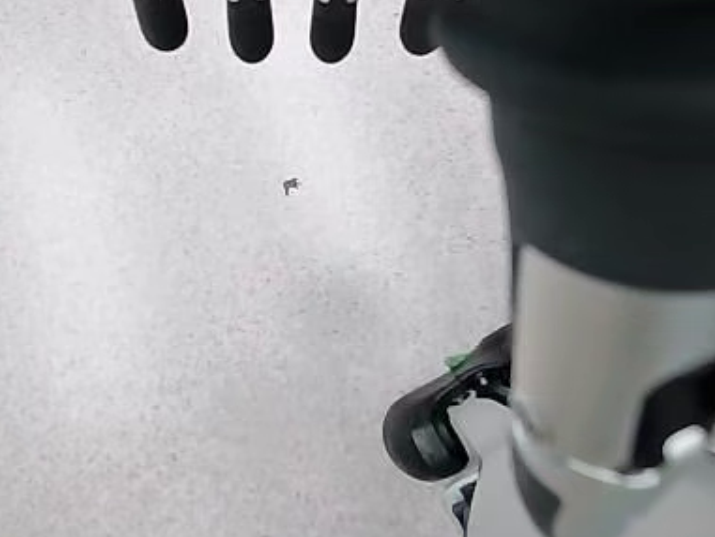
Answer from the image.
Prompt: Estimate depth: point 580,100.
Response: 6.2 centimeters

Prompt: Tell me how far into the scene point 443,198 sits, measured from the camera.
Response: 49.2 centimeters

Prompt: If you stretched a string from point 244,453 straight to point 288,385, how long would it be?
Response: 5.9 centimeters

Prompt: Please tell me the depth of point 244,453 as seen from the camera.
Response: 45.0 centimeters

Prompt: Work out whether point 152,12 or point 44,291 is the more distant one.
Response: point 44,291

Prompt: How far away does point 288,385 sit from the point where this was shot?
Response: 46.1 centimeters

